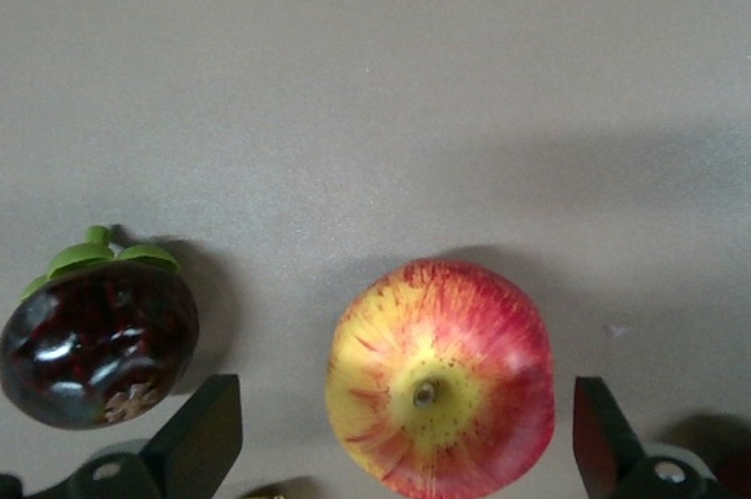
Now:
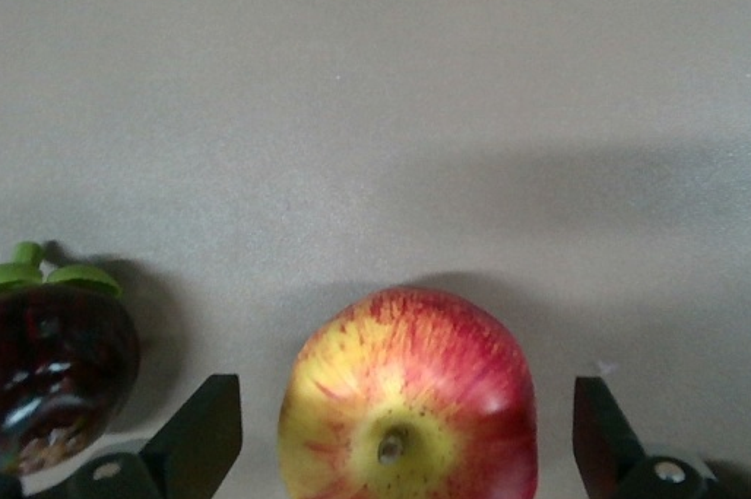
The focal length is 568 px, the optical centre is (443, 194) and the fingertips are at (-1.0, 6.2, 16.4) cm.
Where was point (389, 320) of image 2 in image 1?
[420, 284]
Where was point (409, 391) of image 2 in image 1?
[439, 345]
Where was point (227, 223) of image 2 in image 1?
[271, 206]
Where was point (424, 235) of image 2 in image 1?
[449, 213]
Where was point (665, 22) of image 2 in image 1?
[669, 10]
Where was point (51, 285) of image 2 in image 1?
[122, 262]
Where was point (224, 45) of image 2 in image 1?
[263, 44]
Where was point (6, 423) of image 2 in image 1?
[94, 379]
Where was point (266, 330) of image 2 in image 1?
[308, 301]
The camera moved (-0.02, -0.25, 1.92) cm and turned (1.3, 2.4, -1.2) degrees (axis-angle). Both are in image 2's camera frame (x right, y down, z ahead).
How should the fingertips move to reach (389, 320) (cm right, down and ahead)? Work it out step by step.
Match in image 1: (420, 284)
Lens distortion: small
With the camera's turn undone = (420, 284) rotated by (-1.3, -2.4, 1.2) degrees = (394, 297)
Disparity in y = 297 - 320 = -23 px
Pixels from centre = 297 - 194 = 103 px
Depth = (focal length · move down - pixels from centre · move ahead) / disparity = (568 · (-0.25) - 103 · 1.92) / (-23) = (-142 - 197.76) / (-23) = -339.76 / (-23) = 14.8 cm
Right of the camera = (x - centre x) · depth / focal length = (389 - 443) · 14.8 / 568 = -1.4 cm
Down from the camera = (y - centre y) · depth / focal length = (320 - 194) · 14.8 / 568 = 3.3 cm
Offset = (right, down, depth) - fingertips = (-1.4, 3.3, 14.8) - (-1.0, 6.2, 16.4) = (-0.4, -2.9, -1.6) cm
Between the fingers? no
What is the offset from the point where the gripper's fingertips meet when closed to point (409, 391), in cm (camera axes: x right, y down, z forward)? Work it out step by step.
Match in image 1: (439, 345)
Lens distortion: small
With the camera's turn undone = (439, 345) rotated by (-1.3, -2.4, 1.2) degrees = (412, 359)
Disparity in y = 359 - 391 = -32 px
Pixels from centre = 359 - 194 = 165 px
Depth = (focal length · move down - pixels from centre · move ahead) / disparity = (568 · (-0.25) - 165 · 1.92) / (-32) = (-142 - 316.8) / (-32) = -458.8 / (-32) = 14.3 cm
Right of the camera = (x - centre x) · depth / focal length = (409 - 443) · 14.3 / 568 = -0.9 cm
Down from the camera = (y - centre y) · depth / focal length = (391 - 194) · 14.3 / 568 = 5.0 cm
Offset = (right, down, depth) - fingertips = (-0.9, 5.0, 14.3) - (-1.0, 6.2, 16.4) = (0.1, -1.2, -2.1) cm
Between the fingers? maybe
